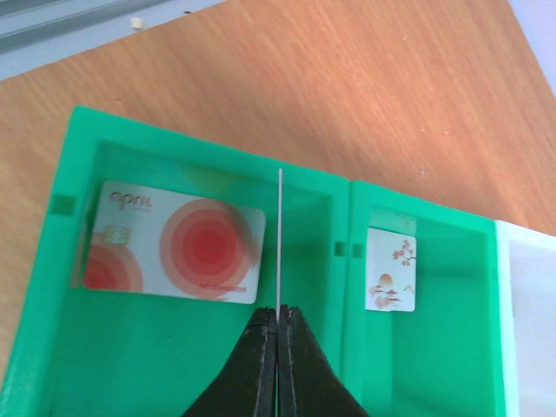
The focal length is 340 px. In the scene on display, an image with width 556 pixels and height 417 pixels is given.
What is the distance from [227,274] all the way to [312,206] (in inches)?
2.45

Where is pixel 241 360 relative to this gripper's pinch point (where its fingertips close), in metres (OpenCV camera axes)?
(-0.007, -0.004, -0.031)

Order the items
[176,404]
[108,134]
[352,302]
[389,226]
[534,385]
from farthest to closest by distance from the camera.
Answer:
[534,385] → [389,226] → [176,404] → [352,302] → [108,134]

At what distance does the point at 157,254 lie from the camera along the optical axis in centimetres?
17.5

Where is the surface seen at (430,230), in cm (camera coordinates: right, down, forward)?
(10.3, 1.6, 22.6)

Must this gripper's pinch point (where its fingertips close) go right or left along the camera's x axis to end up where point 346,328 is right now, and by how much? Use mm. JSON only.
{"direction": "right", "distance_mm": 31}

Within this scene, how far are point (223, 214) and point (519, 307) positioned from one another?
0.895ft

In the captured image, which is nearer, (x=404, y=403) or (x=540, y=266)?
(x=404, y=403)

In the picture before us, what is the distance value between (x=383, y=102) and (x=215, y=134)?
0.163m

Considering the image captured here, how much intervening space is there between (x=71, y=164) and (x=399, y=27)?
0.330 m

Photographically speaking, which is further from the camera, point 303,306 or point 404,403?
point 404,403

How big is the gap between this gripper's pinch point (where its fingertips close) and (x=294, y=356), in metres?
0.029

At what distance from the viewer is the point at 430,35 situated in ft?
1.159

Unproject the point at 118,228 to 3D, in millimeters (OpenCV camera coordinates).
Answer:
(-77, 11, 167)

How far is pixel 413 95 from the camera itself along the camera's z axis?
1.056 ft

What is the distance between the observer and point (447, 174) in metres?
0.328

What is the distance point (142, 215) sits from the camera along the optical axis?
17.3 cm

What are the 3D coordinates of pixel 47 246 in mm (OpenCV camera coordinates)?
(-73, 13, 108)

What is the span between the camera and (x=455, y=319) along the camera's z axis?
220 millimetres

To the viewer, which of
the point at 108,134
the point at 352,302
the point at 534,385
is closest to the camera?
the point at 108,134

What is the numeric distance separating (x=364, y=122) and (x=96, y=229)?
21.8 centimetres

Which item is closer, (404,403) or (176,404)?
(176,404)

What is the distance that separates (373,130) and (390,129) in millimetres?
21

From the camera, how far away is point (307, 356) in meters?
0.066

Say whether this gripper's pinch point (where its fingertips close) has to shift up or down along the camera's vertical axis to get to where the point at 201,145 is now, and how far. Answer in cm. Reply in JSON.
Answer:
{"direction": "up", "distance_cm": 5.9}

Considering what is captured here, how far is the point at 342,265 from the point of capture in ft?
0.509

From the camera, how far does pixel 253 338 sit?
0.241ft
